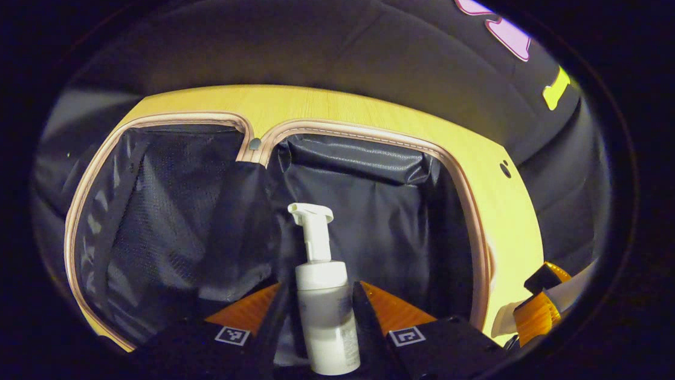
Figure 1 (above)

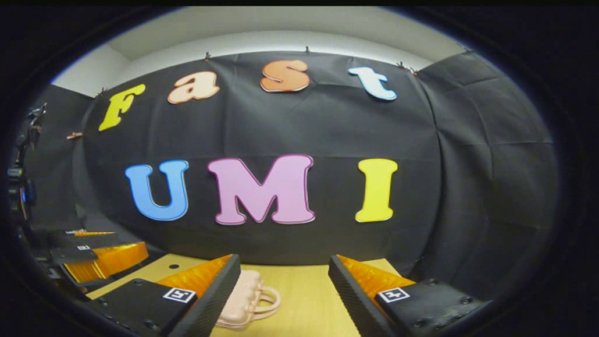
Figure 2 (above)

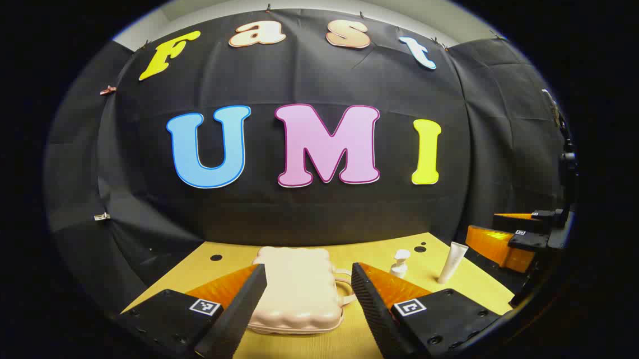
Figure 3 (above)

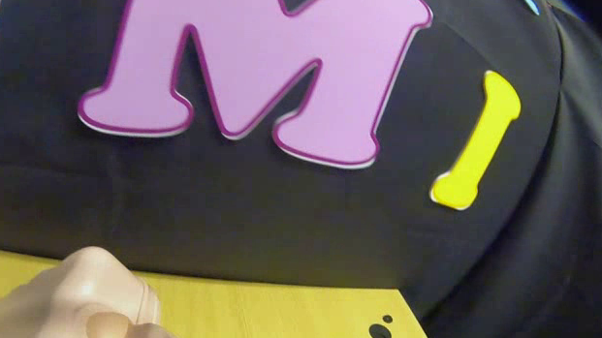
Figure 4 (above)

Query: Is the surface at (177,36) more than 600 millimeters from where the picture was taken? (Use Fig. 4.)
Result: No.
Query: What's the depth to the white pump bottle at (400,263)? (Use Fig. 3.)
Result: Roughly 355 millimeters from the viewpoint.
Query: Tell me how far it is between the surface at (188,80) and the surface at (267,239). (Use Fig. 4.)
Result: approx 283 millimeters
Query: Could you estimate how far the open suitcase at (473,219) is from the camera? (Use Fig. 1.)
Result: Close to 171 millimeters.
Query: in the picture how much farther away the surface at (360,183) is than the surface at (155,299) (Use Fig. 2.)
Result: About 613 millimeters.
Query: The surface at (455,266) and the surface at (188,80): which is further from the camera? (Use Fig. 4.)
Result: The surface at (455,266), by depth.
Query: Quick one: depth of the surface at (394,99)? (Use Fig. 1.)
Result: Somewhere near 348 millimeters.
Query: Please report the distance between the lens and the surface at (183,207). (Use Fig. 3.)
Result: Roughly 579 millimeters from the viewpoint.
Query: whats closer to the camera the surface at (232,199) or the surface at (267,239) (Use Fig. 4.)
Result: The surface at (232,199) is closer to the camera.
